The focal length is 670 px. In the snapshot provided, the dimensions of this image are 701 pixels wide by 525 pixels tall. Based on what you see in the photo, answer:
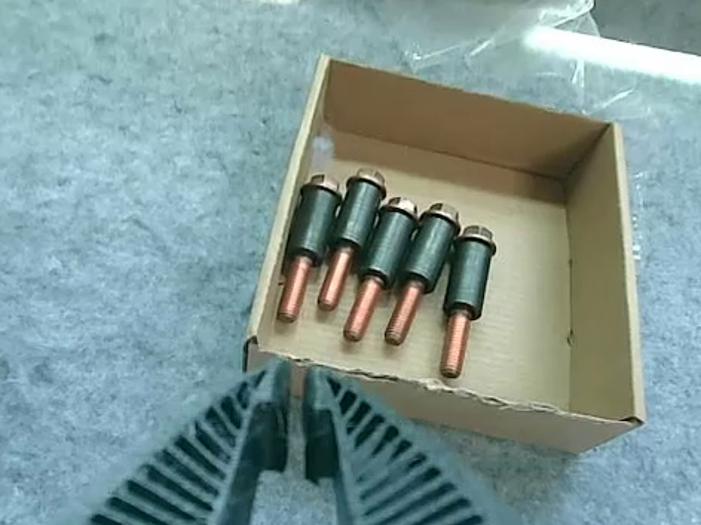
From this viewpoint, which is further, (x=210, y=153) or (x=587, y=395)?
(x=210, y=153)

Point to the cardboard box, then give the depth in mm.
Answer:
[599,286], 304 mm

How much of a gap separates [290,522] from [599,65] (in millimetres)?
321

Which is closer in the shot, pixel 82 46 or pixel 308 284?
pixel 308 284

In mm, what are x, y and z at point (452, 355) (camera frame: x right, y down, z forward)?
(45, 41, 296)

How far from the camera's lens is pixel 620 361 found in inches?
10.76

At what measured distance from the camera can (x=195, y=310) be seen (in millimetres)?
297

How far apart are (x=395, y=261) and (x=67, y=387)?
150 mm

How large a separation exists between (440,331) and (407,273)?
31 mm

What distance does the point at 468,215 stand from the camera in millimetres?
344

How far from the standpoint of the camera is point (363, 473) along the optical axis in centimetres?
9.9

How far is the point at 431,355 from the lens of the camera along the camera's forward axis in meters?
0.305

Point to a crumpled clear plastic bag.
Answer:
(473, 2)

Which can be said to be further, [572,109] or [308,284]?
[572,109]

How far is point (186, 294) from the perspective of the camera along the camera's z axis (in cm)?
30.0

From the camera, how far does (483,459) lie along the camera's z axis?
28.9cm

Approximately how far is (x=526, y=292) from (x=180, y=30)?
23.6cm

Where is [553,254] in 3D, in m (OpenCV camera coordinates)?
(0.103, -0.004, 0.341)

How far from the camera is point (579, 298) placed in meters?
0.320
